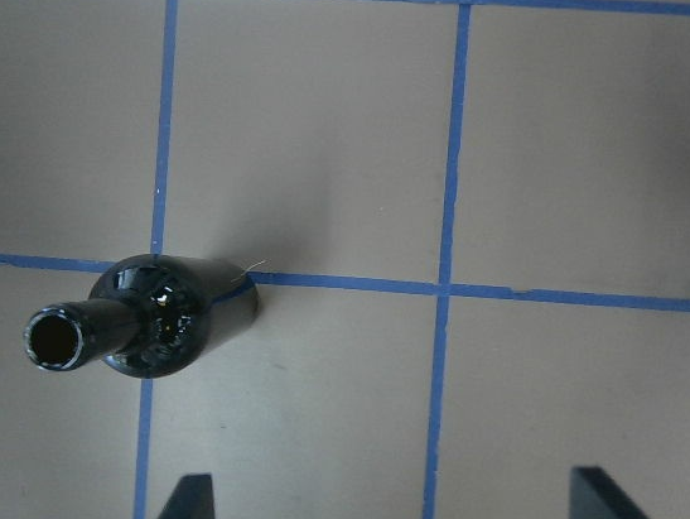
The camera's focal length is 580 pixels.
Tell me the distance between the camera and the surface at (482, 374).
Approx. 18.7 inches.
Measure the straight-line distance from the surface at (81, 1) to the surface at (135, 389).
Approx. 13.1 inches.
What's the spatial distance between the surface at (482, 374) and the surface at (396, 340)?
Approx. 3.0 inches.
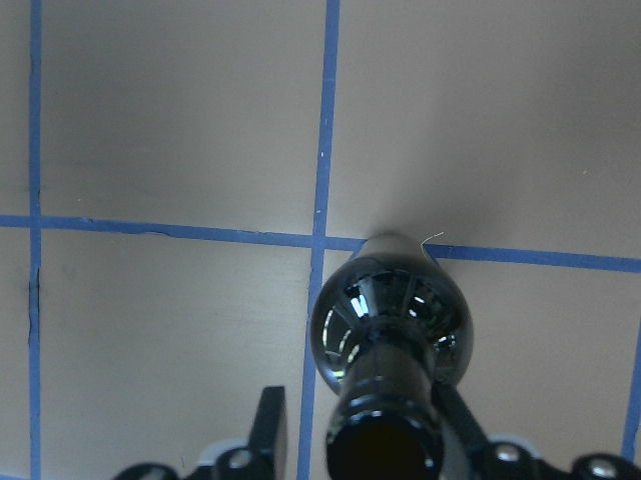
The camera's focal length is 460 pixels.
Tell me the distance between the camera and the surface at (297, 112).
Approx. 13.8 inches.
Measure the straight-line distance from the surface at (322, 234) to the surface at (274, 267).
Approx. 1.8 inches.
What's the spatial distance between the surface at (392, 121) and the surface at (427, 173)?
Approx. 1.8 inches.
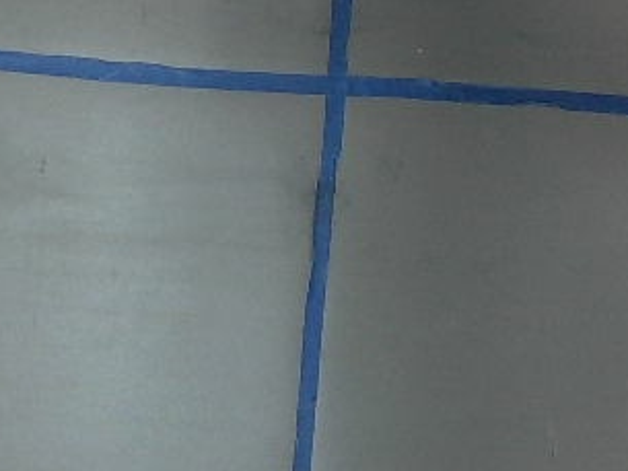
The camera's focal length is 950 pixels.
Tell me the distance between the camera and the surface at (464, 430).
Approx. 21.2 inches.
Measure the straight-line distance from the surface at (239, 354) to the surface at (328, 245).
Approx. 3.0 inches.
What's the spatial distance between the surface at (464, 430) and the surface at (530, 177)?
Approx. 5.7 inches.
